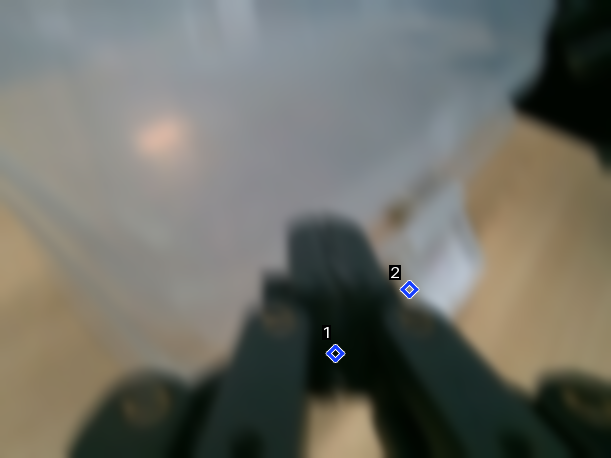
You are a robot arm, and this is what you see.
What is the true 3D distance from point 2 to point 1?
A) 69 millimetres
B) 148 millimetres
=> B
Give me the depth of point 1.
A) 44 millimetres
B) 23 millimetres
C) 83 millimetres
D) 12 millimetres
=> C
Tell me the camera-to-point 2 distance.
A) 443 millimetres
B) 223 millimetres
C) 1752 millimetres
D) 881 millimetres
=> B
